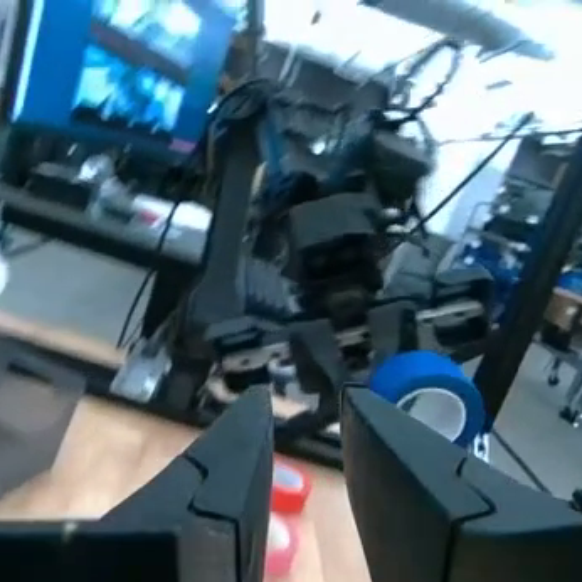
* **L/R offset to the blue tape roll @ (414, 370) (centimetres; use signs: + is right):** +7
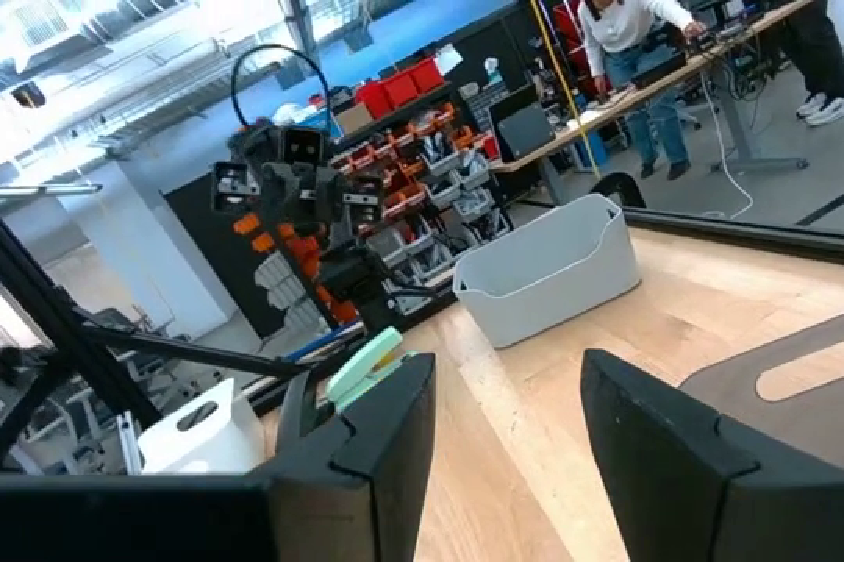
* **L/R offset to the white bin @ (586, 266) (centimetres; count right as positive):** +12
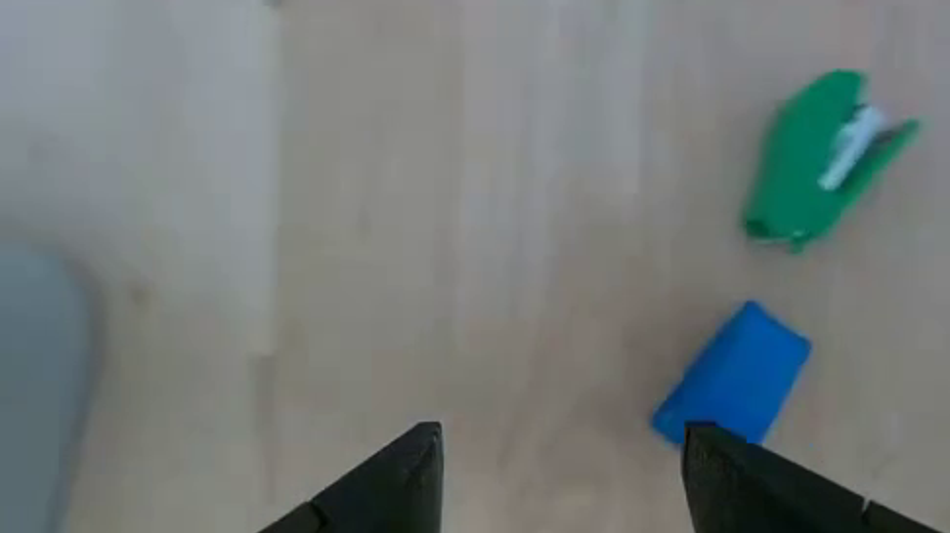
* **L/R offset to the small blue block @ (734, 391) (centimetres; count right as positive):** +4
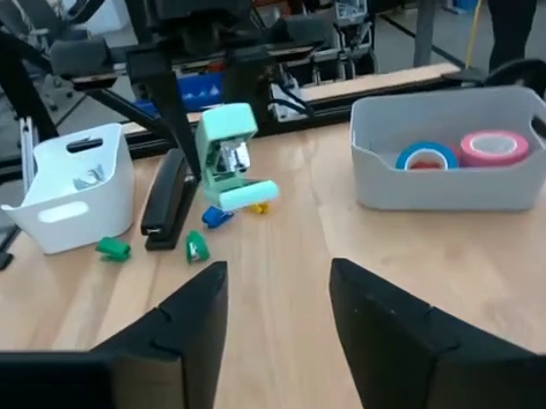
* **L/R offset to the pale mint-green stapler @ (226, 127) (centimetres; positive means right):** -2
